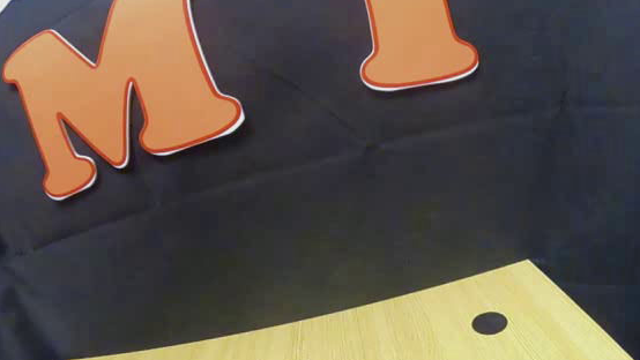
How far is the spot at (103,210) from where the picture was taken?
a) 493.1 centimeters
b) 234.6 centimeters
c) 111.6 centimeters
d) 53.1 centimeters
d)
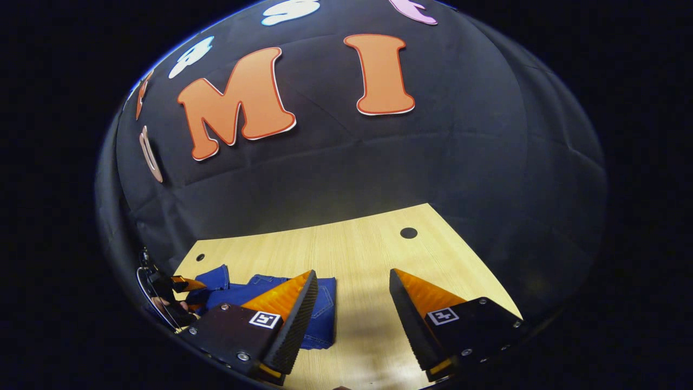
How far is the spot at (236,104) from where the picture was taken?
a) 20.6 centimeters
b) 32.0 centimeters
b)
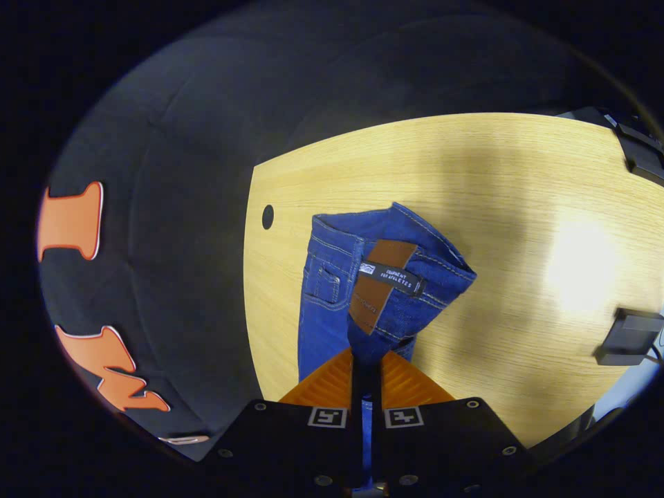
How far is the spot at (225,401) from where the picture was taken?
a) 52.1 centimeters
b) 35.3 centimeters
a)
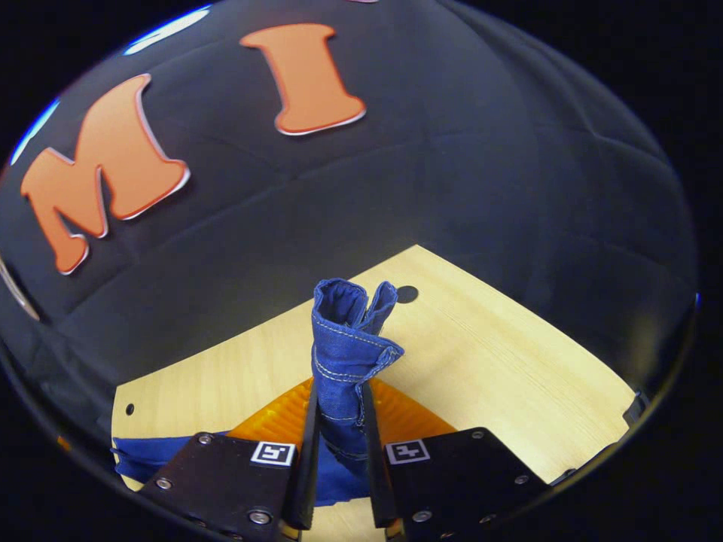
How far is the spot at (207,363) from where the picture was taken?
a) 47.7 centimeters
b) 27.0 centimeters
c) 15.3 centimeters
a)
